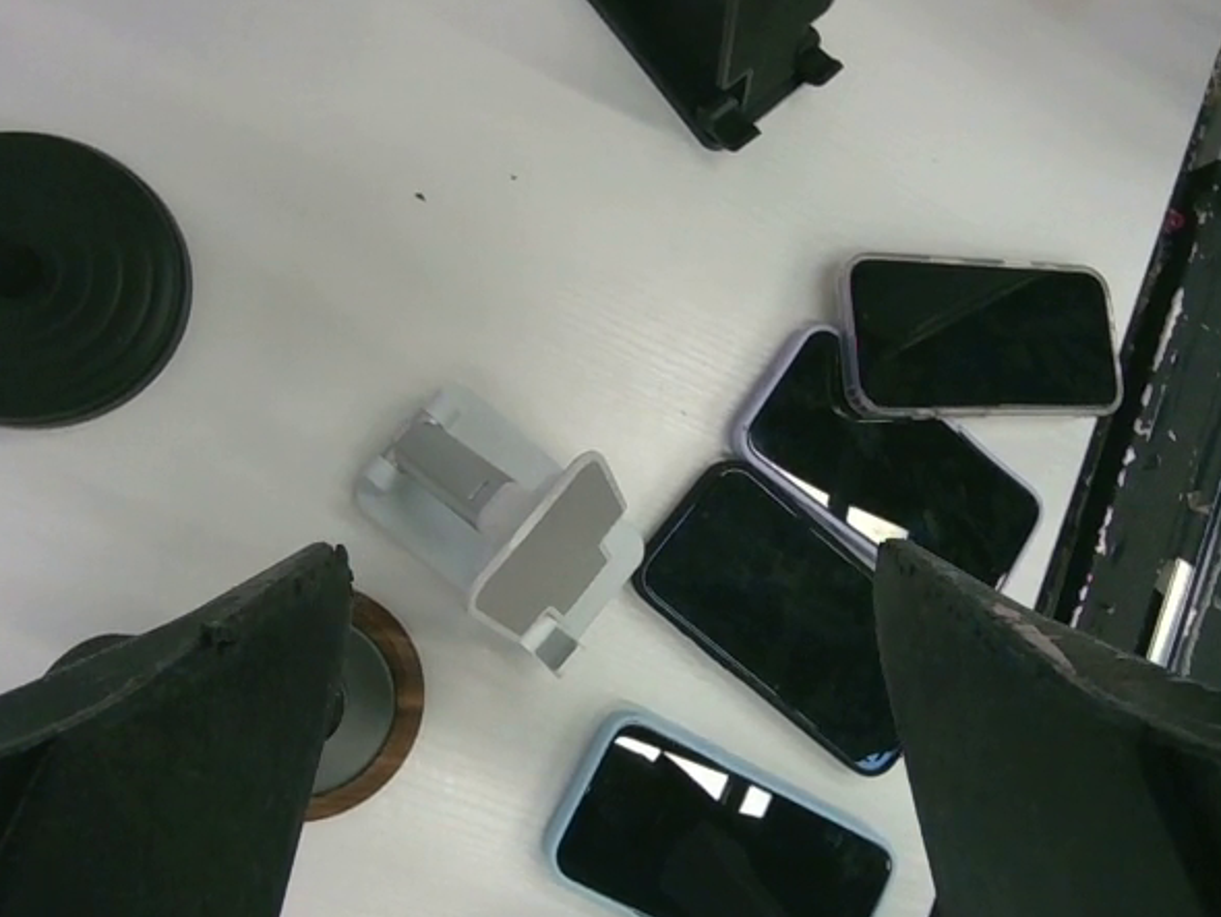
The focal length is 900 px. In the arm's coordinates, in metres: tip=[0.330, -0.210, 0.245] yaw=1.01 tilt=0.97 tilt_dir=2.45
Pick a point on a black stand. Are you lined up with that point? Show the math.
Black stand: at (17, 255)
Where the gripper would land if it went straight down: (532, 539)
Error right in the picture ≈ -0.176 m
Error up in the picture ≈ 0.100 m
Picture right, in the arm's axes = (cos(yaw), sin(yaw)) = (cos(1.01), sin(1.01)) = (0.532, 0.847)
Picture up, in the arm's axes = (-sin(yaw), cos(yaw)) = (-0.847, 0.532)
Move = error right * picture right + error up * picture up = -0.176 * (0.532, 0.847) + 0.100 * (-0.847, 0.532) = (-0.178, -0.096) m
New position = tip + move = (0.330, -0.210) + (-0.178, -0.096) = (0.152, -0.306) m
Distance to move = sqrt((-0.178)^2 + (-0.096)^2) = 0.202 m
Lined up (within 0.02 m)? 0.202 >= 0.02, so no
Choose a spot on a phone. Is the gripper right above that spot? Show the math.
Phone: at (975, 338)
Where the gripper would land if it went straight down: (532, 539)
Error right in the picture ≈ 0.218 m
Error up in the picture ≈ 0.090 m
Picture right, in the arm's axes = (cos(yaw), sin(yaw)) = (cos(1.01), sin(1.01)) = (0.532, 0.847)
Picture up, in the arm's axes = (-sin(yaw), cos(yaw)) = (-0.847, 0.532)
Move = error right * picture right + error up * picture up = 0.218 * (0.532, 0.847) + 0.090 * (-0.847, 0.532) = (0.040, 0.233) m
New position = tip + move = (0.330, -0.210) + (0.040, 0.233) = (0.370, 0.023) m
Distance to move = sqrt(0.040^2 + 0.233^2) = 0.236 m
Lined up (within 0.02 m)? 0.236 >= 0.02, so no
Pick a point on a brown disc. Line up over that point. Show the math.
Brown disc: at (371, 619)
Where the gripper would land if it went straight down: (532, 539)
Error right in the picture ≈ -0.056 m
Error up in the picture ≈ -0.034 m
Picture right, in the arm's axes = (cos(yaw), sin(yaw)) = (cos(1.01), sin(1.01)) = (0.532, 0.847)
Picture up, in the arm's axes = (-sin(yaw), cos(yaw)) = (-0.847, 0.532)
Move = error right * picture right + error up * picture up = -0.056 * (0.532, 0.847) + (-0.034) * (-0.847, 0.532) = (-0.001, -0.066) m
New position = tip + move = (0.330, -0.210) + (-0.001, -0.066) = (0.329, -0.276) m
Distance to move = sqrt((-0.001)^2 + (-0.066)^2) = 0.066 m
Lined up before the move (within 0.02 m)? 0.066 >= 0.02, so no
